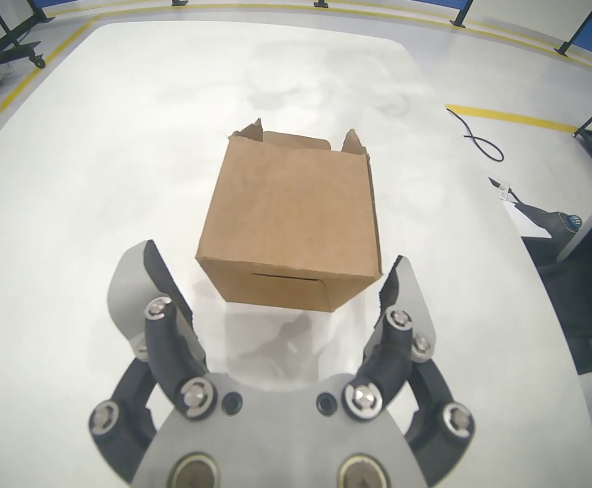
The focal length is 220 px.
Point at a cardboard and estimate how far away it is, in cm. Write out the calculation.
Location: (290, 233)
Opposite edges: (210, 206), (376, 224)
Span in the image = √((376 − 210)² + (224 − 206)²) = 167 px
True span ≈ 8.2 cm
Distance = focal length × true span ÷ span in the image = 220 × 8.2 ÷ 167 = 10.8 cm
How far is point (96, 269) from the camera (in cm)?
16.8
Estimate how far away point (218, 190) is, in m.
0.112
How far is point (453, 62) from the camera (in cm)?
162.9
